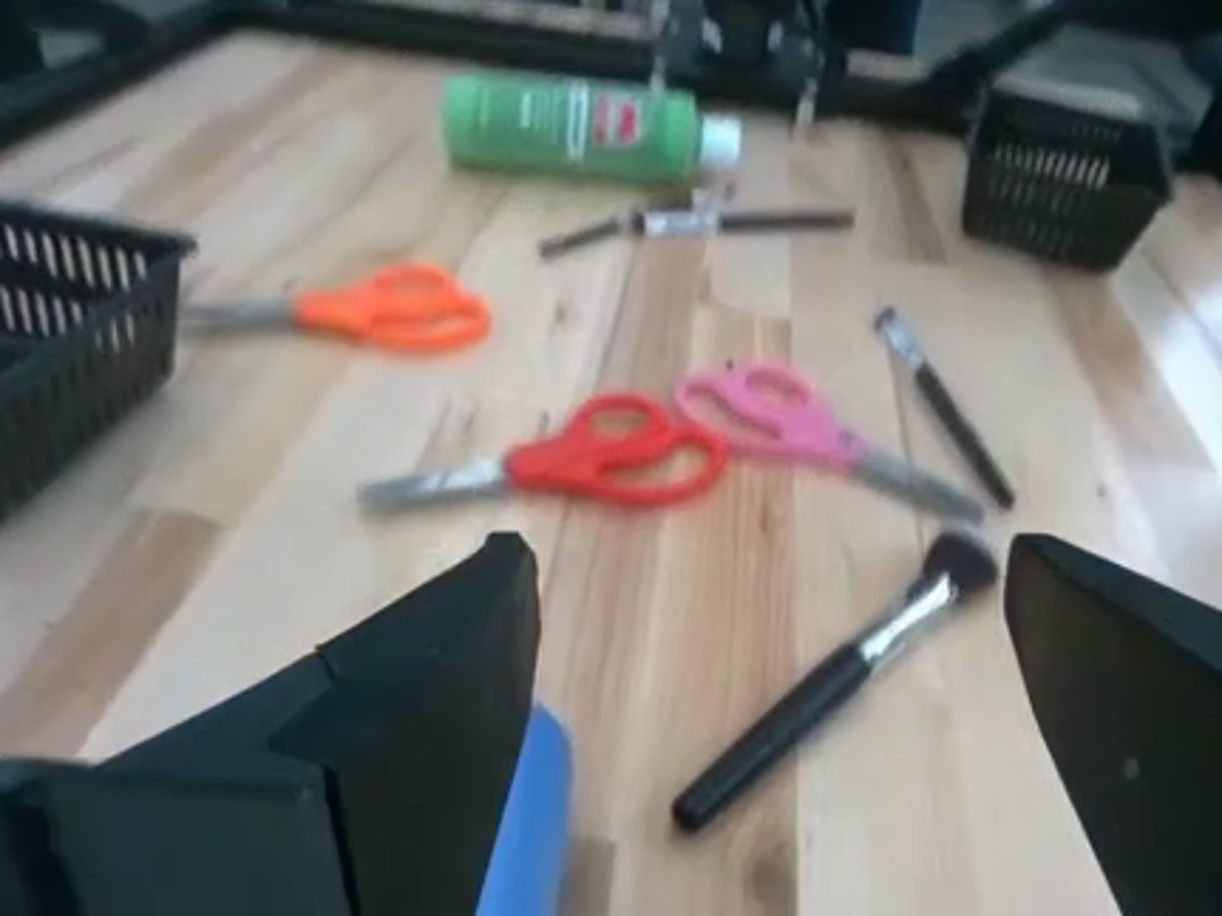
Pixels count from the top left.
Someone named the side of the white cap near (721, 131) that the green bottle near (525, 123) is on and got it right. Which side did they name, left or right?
left
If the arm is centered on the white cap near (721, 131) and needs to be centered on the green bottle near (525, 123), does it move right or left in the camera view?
left
